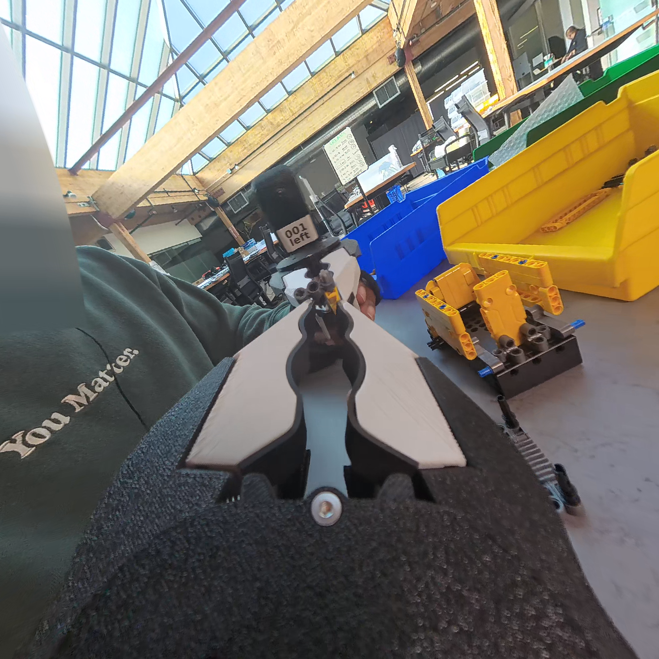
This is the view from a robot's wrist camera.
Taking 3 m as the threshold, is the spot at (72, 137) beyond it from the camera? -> yes
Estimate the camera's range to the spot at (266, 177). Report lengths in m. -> 0.26
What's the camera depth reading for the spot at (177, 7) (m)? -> 4.17
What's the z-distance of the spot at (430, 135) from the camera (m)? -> 4.23
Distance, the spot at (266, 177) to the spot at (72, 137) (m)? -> 6.59
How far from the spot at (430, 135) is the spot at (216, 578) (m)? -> 5.39
